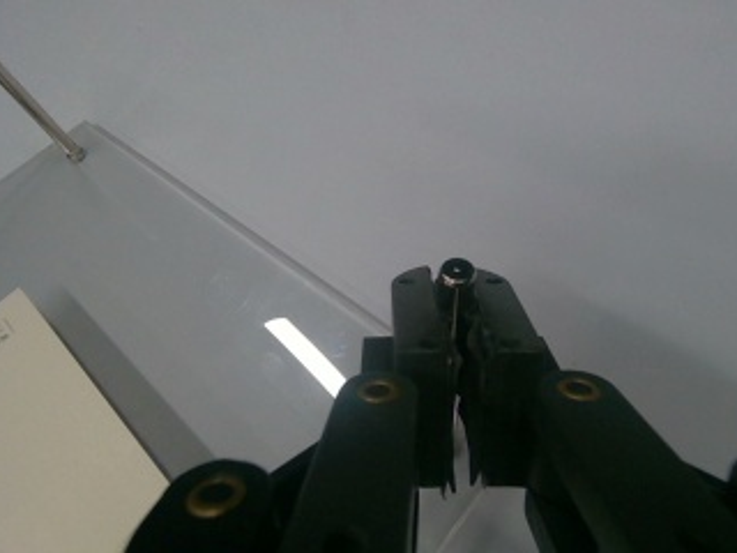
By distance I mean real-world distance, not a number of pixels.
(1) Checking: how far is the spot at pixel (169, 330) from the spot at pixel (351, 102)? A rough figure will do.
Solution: 108 mm
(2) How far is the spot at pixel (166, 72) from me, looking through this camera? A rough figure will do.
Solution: 245 mm
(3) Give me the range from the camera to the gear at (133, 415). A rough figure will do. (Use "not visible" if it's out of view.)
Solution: not visible
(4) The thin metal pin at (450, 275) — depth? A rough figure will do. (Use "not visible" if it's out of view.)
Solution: 100 mm
